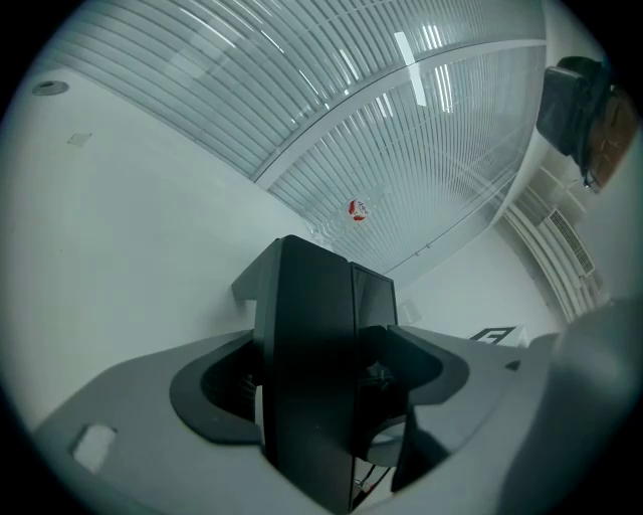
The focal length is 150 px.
In terms of distance to the camera, which is greater: point (201, 326) or the telephone at (305, 373)? Point (201, 326) is more distant.
Depth to the bottle at (359, 208), please. Its depth is about 335mm.
Which one is closer up, point (292, 246) or point (228, 232)? Point (292, 246) is closer.
Estimate depth: point (409, 359). Somewhere near 82mm.
Can you tell how far point (202, 201) is from the camera? 157mm or so.
